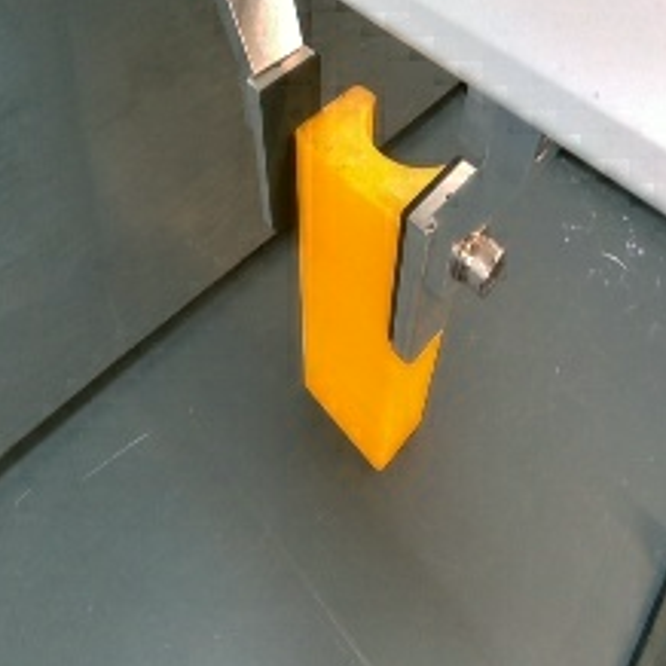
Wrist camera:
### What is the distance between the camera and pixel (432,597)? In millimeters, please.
175 millimeters.

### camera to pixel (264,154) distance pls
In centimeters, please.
13.6 centimeters.

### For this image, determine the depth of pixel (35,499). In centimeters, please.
19.0 centimeters.

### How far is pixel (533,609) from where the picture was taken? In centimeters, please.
17.4 centimeters.

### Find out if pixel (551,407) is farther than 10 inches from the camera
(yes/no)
No.

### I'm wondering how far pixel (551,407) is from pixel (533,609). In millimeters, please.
70 millimeters.

